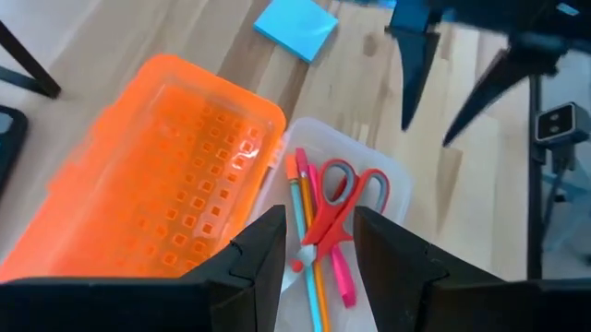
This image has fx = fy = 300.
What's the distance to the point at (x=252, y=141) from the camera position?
0.300 m
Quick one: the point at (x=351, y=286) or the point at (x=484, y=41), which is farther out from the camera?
The point at (x=484, y=41)
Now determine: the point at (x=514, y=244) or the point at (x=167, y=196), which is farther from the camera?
The point at (x=514, y=244)
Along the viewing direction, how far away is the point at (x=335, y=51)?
0.365 m
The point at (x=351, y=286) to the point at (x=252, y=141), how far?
0.169 m
